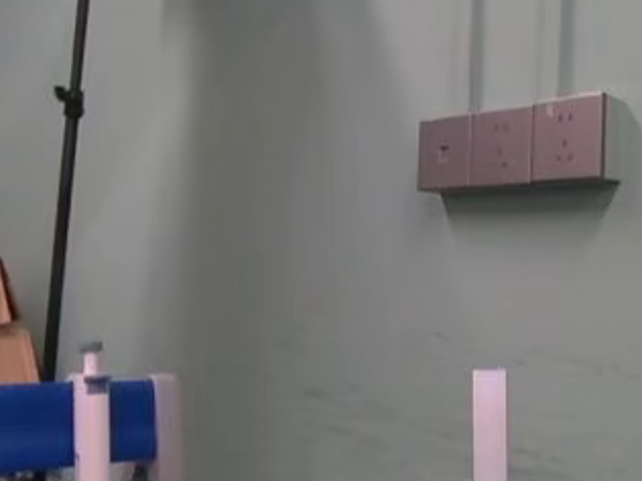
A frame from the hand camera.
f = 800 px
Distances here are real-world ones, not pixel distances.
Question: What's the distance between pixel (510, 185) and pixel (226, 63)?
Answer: 70.6cm.

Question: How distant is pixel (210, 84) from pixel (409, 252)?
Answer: 60.3cm.

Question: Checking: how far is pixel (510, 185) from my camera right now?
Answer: 85.4cm.

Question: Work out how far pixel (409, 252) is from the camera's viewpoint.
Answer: 101.5cm.

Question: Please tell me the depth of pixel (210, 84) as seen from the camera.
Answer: 144.7cm.

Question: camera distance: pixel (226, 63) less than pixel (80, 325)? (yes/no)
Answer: Yes.

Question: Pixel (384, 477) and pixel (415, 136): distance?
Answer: 43.7cm.

